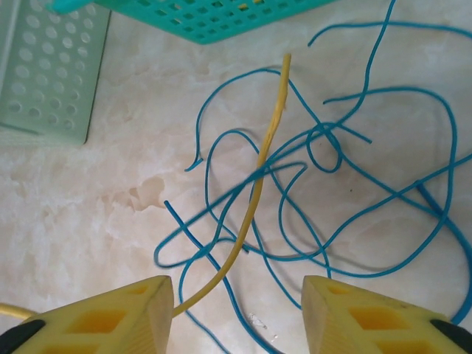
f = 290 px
Given the light green basket at (51, 51), is the teal basket at (202, 21) left or right of it in the image?
Answer:
right
Down or up in the image: which way moves the gripper away from the light green basket at (51, 51)?
Answer:
down
Quick one: down or up in the image to get the gripper lined up with the teal basket at (202, 21)?
Answer:
up
